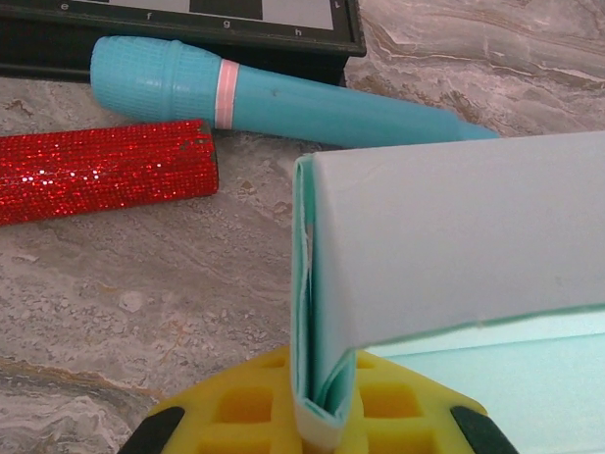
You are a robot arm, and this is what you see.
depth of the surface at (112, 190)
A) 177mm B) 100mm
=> A
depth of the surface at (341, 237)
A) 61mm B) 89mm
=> A
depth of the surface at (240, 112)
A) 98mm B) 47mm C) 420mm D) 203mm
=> D
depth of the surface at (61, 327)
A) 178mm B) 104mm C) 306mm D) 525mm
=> A
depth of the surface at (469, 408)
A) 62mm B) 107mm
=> A
